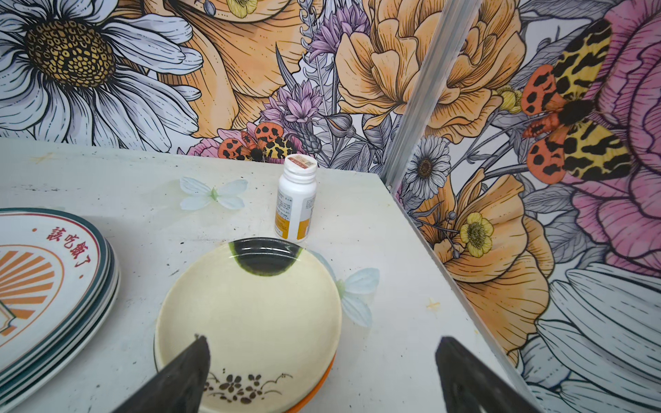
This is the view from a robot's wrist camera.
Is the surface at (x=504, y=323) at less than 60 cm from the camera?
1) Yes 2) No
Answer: 1
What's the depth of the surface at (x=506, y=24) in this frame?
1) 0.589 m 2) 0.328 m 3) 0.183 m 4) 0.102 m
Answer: 2
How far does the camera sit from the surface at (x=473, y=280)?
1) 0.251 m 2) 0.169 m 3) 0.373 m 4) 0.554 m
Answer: 3
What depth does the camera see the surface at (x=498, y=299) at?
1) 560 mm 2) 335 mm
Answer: 2
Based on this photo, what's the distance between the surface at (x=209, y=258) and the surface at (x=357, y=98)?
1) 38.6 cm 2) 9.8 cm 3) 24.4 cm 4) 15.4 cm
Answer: 1
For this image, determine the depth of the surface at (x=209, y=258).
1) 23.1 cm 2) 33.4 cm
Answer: 1
